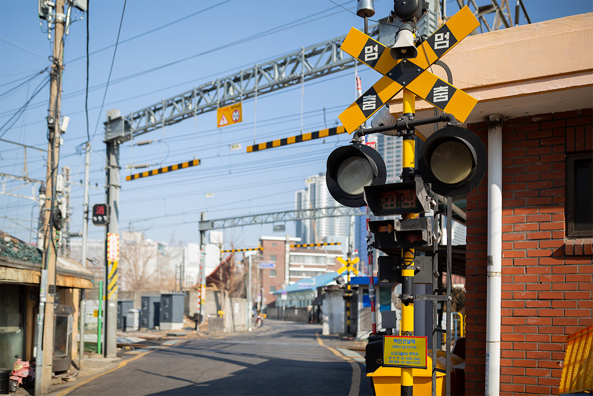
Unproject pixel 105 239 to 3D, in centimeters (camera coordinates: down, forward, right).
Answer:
(139, 1716, -646)

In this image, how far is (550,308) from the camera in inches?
218

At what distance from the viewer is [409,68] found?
476 centimetres

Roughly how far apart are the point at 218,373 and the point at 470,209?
8.26 metres

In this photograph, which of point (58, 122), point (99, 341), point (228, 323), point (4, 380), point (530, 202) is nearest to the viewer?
point (530, 202)

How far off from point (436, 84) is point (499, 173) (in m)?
1.86

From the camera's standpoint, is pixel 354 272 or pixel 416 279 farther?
pixel 354 272

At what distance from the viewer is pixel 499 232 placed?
5.86 meters

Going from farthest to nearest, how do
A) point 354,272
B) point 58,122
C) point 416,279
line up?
1. point 354,272
2. point 58,122
3. point 416,279

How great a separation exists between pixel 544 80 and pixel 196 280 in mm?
69535

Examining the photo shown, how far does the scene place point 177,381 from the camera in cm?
1127

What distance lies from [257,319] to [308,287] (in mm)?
9372

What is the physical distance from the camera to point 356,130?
504 centimetres

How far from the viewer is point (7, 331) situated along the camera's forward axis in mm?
11188

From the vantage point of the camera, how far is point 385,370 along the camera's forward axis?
223 inches

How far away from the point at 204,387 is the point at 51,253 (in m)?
4.55

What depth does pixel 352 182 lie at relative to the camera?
4.75m

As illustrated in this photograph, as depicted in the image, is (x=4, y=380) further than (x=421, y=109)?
Yes

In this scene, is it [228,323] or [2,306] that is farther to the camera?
[228,323]

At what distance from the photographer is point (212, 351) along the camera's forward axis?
58.6 feet

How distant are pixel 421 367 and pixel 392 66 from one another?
9.08 feet

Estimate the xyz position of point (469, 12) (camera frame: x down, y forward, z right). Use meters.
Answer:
(-1.65, 4.52, 1.55)

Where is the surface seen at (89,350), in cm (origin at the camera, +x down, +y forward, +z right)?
(494, 1648, -673)
